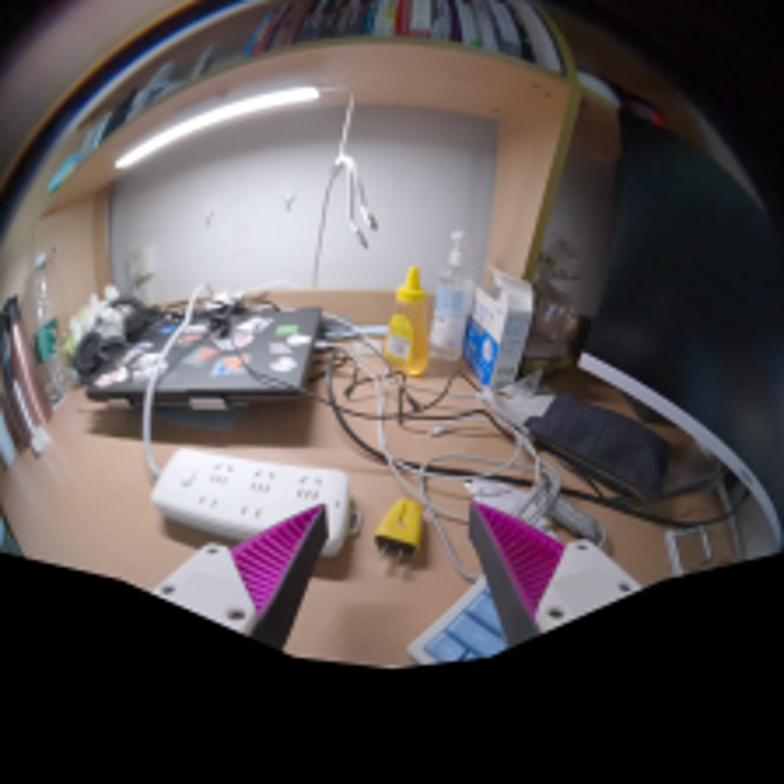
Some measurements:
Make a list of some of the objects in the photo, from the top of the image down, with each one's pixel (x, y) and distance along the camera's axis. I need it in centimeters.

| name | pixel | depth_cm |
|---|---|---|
| clear plastic bottle | [453, 306] | 44.4 |
| blue and white box | [498, 327] | 37.7 |
| yellow glue bottle | [407, 330] | 40.6 |
| black laptop | [267, 355] | 34.7 |
| black fabric pouch | [617, 453] | 26.1 |
| white power strip | [232, 498] | 21.1 |
| yellow plug adapter | [400, 530] | 21.2 |

